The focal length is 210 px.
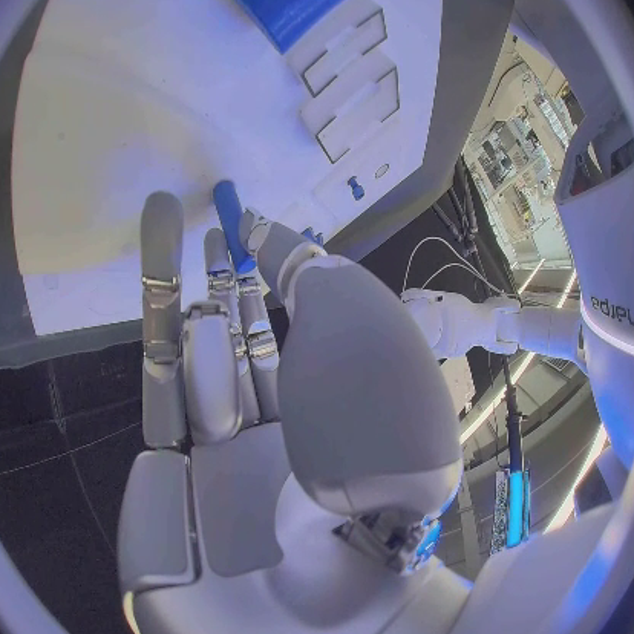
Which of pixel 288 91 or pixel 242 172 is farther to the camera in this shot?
pixel 242 172

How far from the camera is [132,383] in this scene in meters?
0.558

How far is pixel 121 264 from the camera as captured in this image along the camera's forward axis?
0.397 feet

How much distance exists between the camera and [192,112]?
7.3cm

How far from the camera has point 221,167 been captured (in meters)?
0.117

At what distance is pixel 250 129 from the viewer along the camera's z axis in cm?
10.4

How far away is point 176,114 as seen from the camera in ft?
0.224

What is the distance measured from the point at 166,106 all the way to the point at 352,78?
0.108m

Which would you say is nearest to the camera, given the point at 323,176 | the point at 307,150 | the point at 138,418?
the point at 307,150

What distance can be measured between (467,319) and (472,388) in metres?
1.032

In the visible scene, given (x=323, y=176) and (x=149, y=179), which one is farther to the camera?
(x=323, y=176)

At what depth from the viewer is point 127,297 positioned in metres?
0.160

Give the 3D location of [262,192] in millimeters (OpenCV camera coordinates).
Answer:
(-47, -88, 164)

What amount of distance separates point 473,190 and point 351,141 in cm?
151.9

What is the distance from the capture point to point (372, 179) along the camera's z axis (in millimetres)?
247

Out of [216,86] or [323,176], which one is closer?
[216,86]

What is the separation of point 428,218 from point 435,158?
1.384ft

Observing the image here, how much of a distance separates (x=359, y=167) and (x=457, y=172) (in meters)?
0.644

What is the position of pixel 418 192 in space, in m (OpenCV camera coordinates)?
(0.245, -0.229, 0.417)

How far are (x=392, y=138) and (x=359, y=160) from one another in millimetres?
47

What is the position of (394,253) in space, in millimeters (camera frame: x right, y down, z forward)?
(295, -188, 737)

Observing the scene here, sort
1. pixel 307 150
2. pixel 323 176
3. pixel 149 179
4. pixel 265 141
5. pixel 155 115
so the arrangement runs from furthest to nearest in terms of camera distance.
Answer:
pixel 323 176 → pixel 307 150 → pixel 265 141 → pixel 149 179 → pixel 155 115

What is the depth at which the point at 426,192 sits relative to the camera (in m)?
0.462
